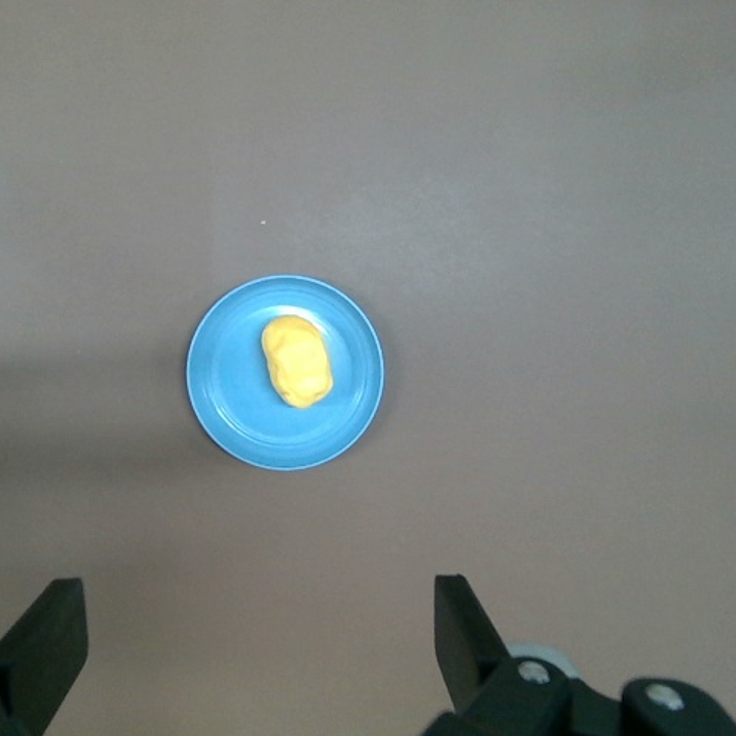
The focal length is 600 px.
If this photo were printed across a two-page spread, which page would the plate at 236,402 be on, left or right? Left
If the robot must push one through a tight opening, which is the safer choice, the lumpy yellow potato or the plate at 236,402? The lumpy yellow potato
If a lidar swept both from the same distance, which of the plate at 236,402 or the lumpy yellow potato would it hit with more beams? The plate
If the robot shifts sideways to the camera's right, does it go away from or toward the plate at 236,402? Away from
